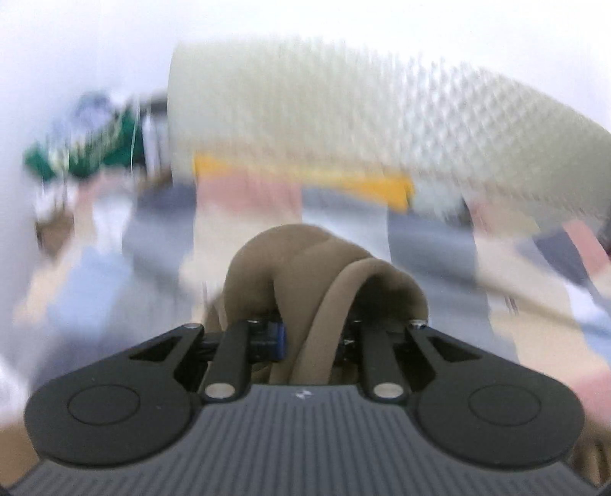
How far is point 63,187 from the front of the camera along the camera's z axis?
67.9cm

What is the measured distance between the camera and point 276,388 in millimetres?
63

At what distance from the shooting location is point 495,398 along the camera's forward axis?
4.9 cm

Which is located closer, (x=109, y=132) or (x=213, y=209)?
(x=213, y=209)

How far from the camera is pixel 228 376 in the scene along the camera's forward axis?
67 millimetres

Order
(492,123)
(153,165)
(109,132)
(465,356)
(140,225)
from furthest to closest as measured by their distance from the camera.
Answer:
(153,165) → (109,132) → (492,123) → (140,225) → (465,356)

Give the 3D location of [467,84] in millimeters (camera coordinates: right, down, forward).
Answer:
(462, -449, 628)

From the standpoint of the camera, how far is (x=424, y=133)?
72.2cm

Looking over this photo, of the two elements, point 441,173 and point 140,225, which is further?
point 441,173

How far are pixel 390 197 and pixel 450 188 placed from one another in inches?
8.15

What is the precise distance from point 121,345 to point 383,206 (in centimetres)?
48.1

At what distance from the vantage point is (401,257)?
1.584 ft

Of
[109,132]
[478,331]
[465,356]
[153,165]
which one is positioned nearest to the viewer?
[465,356]

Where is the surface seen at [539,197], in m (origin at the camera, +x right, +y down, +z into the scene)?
(0.774, -0.144, 0.703)

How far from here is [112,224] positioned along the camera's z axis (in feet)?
1.774

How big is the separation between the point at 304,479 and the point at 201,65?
965 millimetres

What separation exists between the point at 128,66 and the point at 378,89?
953 millimetres

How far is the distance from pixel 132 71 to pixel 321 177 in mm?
876

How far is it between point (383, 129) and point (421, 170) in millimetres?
164

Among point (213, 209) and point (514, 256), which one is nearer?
point (514, 256)

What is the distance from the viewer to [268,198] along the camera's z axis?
56.5cm

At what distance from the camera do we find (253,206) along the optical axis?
1.861 feet

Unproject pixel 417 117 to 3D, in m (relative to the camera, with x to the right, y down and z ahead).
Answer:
(0.314, -0.348, 0.705)
